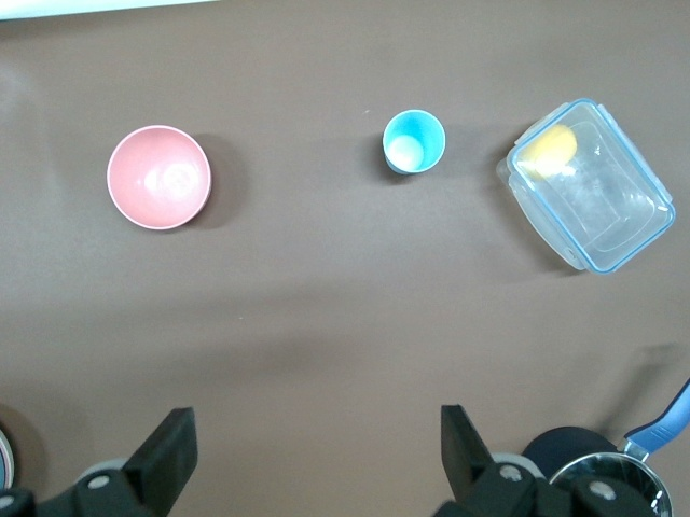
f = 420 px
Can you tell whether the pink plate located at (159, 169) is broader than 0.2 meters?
no
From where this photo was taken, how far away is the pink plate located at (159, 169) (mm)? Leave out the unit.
584
